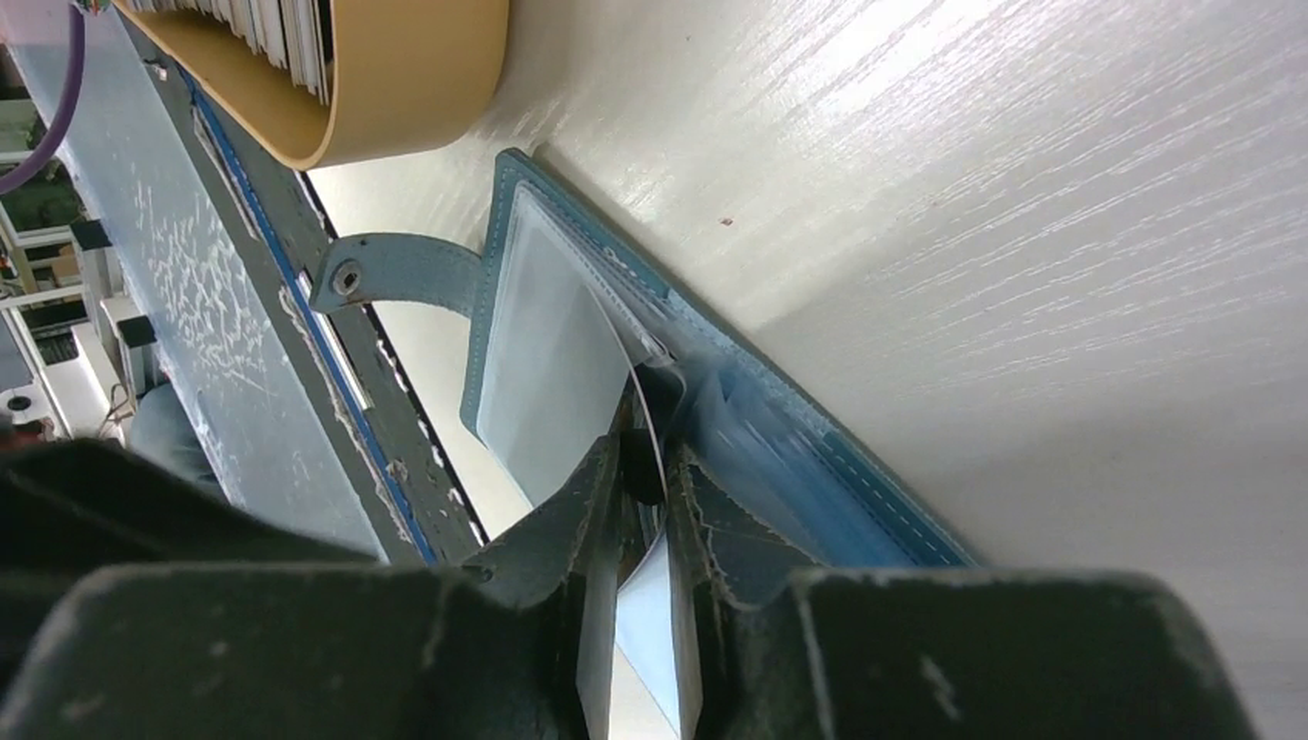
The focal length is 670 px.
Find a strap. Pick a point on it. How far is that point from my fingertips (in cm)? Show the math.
Where the fingertips would meet: at (643, 447), depth ≈ 15.0 cm
Strap: at (415, 269), depth ≈ 18.1 cm
Forward = object depth - fingertip depth = 18.1 - 15.0 = 3.1 cm
Right of the fingertips ≈ -6.2 cm
Down from the fingertips ≈ -4.5 cm
Total distance = √(forward² + right² + down²) = √(3.1² + (-6.2)² + (-4.5)²) = 8.3 cm
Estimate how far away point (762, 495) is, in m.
0.14
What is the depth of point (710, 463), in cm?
14.2
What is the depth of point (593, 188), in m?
0.15
